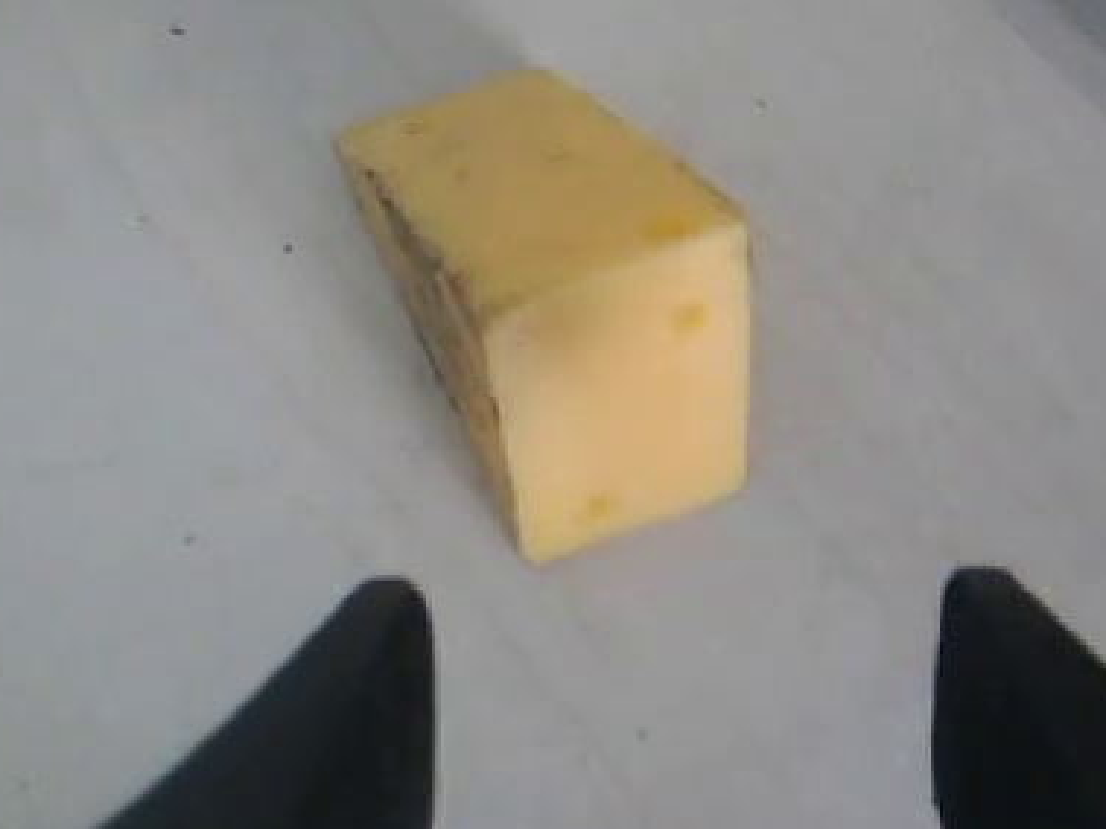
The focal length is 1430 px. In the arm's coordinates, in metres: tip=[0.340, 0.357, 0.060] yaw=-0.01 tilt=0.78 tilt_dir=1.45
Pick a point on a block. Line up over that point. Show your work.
Block: at (570, 270)
Spot straight below the gripper: (621, 759)
Gap right in the image ≈ -0.011 m
Gap up in the image ≈ 0.045 m
Image right, in the arm's axes = (cos(yaw), sin(yaw)) = (cos(-0.01), sin(-0.01)) = (1.000, -0.010)
Image up, in the arm's axes = (-sin(yaw), cos(yaw)) = (0.010, 1.000)
Move = gap right · image right + gap up · image up = -0.011 · (1.000, -0.010) + 0.045 · (0.010, 1.000) = (-0.011, 0.045) m
Target = tip + move = (0.340, 0.357) + (-0.011, 0.045) = (0.329, 0.402) m
Length of the move = √((-0.011)² + 0.045²) = 0.046 m
Lined up already (within 0.02 m)? 0.046 ≥ 0.02, so no
